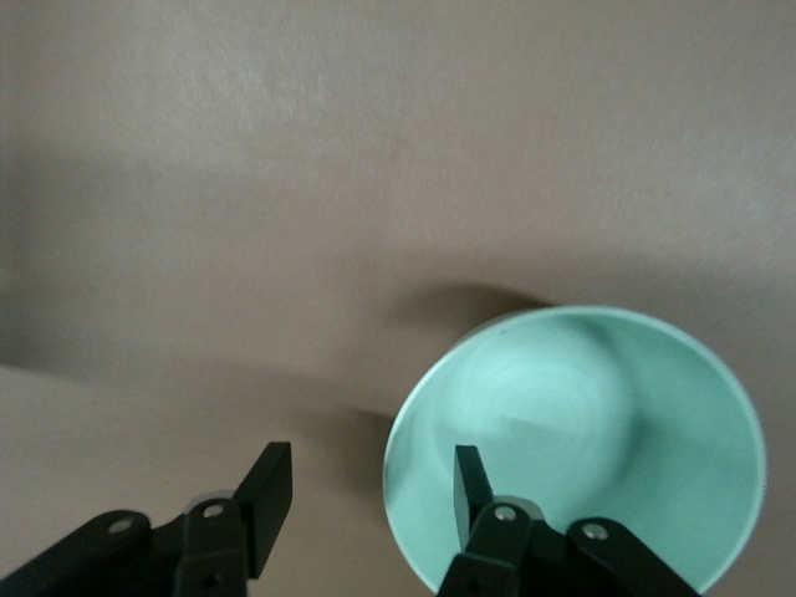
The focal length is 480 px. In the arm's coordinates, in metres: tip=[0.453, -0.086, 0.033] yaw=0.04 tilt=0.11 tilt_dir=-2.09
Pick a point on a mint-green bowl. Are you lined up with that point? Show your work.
Mint-green bowl: at (595, 411)
Going straight down, the gripper lands at: (383, 432)
Offset right in the image ≈ 0.086 m
Offset up in the image ≈ 0.011 m
Image right, in the arm's axes = (cos(yaw), sin(yaw)) = (cos(0.04), sin(0.04)) = (0.999, 0.040)
Image up, in the arm's axes = (-sin(yaw), cos(yaw)) = (-0.040, 0.999)
Move = offset right · image right + offset up · image up = 0.086 · (0.999, 0.040) + 0.011 · (-0.040, 0.999) = (0.085, 0.014) m
Target = tip + move = (0.453, -0.086) + (0.085, 0.014) = (0.538, -0.072) m
Length of the move = √(0.085² + 0.014²) = 0.086 m
Lined up (within 0.02 m)? 0.086 ≥ 0.02, so no
